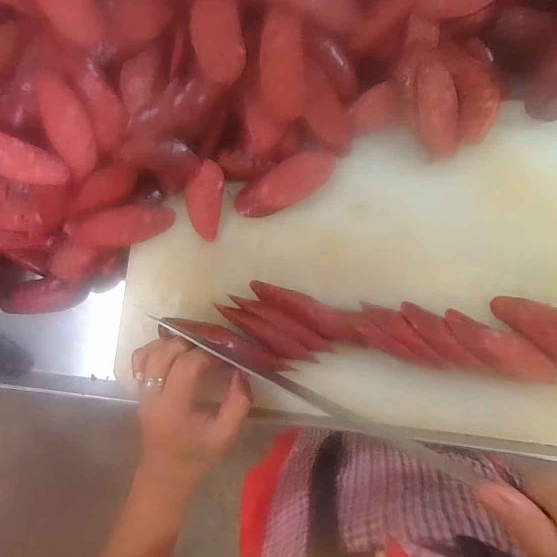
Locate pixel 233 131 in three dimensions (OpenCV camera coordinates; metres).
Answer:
(-0.043, -0.139, 0.369)

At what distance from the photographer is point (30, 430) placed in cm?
127.6

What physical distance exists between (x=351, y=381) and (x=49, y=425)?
4.295 feet

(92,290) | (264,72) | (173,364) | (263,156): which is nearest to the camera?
(173,364)

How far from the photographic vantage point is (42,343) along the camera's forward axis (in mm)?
407

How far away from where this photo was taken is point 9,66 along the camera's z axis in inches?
12.09

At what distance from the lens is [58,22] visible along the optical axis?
298mm

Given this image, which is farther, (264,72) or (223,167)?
(223,167)

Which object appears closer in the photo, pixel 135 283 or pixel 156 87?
pixel 156 87

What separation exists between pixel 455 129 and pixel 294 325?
22.4 cm

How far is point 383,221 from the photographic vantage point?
1.186ft

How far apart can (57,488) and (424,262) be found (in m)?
1.440

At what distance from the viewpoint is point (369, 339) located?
0.321 metres

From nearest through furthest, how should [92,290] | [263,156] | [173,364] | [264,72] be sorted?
[173,364]
[264,72]
[263,156]
[92,290]

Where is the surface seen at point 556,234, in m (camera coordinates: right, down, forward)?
(0.236, -0.038, 0.341)

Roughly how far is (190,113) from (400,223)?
0.209 meters

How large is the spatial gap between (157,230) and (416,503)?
1.070ft

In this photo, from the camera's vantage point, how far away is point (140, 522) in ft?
1.019

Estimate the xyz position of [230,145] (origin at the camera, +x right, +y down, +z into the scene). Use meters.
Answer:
(-0.047, -0.129, 0.375)

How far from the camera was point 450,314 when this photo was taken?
1.068 ft

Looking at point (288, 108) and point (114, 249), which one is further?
point (114, 249)

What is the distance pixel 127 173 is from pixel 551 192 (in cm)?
37.0

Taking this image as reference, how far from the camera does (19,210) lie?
1.209ft
